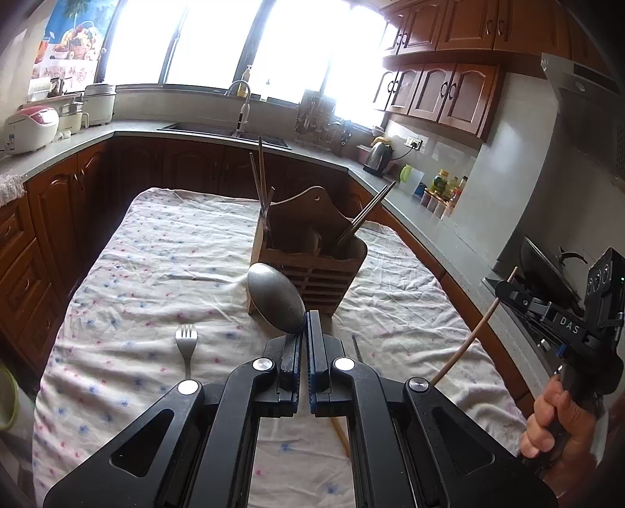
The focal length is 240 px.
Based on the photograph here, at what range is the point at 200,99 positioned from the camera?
1393mm

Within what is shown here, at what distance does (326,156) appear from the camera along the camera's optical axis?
57.36 inches

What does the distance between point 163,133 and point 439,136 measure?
1710 mm

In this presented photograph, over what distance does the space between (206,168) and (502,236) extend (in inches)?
57.80

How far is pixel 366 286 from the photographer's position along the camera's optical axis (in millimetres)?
496

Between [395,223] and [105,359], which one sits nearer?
[105,359]

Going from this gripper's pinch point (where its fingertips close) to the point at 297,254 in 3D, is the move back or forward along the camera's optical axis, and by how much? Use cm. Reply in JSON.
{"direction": "forward", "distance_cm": 17.2}

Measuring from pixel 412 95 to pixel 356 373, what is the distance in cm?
166.4

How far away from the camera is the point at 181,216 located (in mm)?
500

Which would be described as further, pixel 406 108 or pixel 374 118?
pixel 374 118

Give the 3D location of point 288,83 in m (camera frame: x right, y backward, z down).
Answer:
(-0.102, -1.581, -1.389)

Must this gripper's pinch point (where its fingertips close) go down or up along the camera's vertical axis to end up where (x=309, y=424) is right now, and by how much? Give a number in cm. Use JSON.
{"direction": "down", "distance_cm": 16.0}

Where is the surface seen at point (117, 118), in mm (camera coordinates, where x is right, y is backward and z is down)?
(-1472, -1275, -1109)

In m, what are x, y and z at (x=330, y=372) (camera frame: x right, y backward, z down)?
(0.010, -0.076, 0.040)

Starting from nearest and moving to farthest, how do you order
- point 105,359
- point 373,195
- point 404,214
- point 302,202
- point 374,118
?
1. point 105,359
2. point 302,202
3. point 404,214
4. point 373,195
5. point 374,118

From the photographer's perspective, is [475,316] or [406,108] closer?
[475,316]

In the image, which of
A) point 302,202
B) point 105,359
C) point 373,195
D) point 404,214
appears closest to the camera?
point 105,359

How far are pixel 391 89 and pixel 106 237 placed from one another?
7.233 ft

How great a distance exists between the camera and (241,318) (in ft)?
1.098

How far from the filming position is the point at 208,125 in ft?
4.812

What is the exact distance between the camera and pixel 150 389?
201 millimetres

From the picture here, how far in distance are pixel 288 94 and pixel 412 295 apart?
1.825m

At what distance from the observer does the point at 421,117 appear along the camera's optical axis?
1098mm

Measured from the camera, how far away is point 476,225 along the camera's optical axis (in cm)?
83.3

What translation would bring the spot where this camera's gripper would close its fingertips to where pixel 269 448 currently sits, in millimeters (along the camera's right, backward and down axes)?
(-33, -64, 168)

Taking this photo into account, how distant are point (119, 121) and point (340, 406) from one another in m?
2.040

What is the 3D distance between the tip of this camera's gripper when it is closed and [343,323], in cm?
27.8
